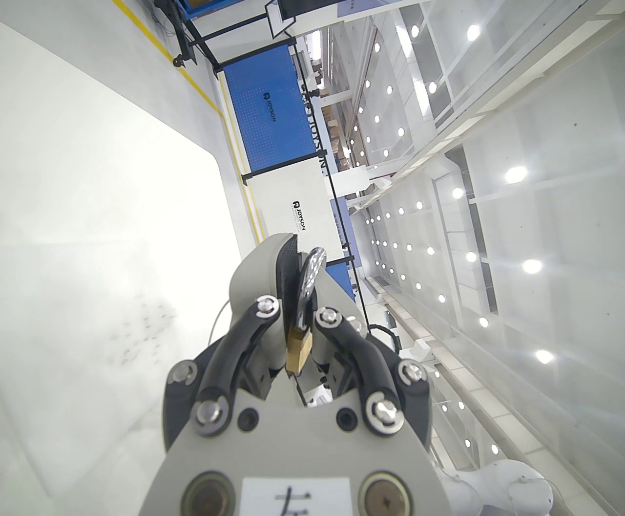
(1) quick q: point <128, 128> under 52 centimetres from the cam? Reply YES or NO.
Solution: YES
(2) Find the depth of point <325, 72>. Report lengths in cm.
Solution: 784.8 centimetres
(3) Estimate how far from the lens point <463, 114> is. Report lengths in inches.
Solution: 209.2 inches
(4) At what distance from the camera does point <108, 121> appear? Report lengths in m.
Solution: 0.292 metres
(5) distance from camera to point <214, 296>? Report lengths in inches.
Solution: 18.5 inches
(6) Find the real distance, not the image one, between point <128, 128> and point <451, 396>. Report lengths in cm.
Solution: 974.0 centimetres
